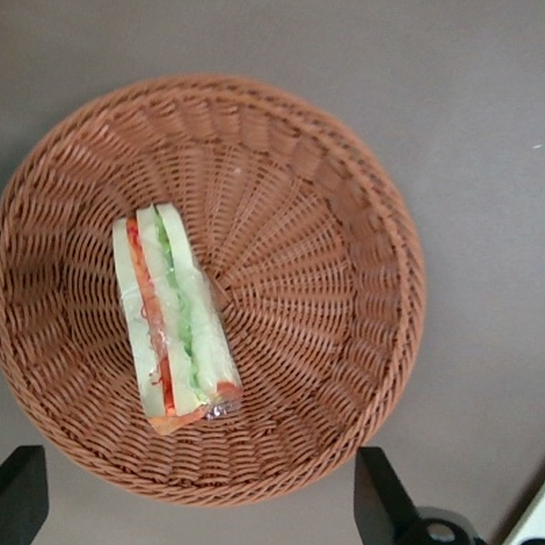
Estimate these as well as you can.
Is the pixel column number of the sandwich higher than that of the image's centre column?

no

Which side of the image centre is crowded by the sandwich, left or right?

left

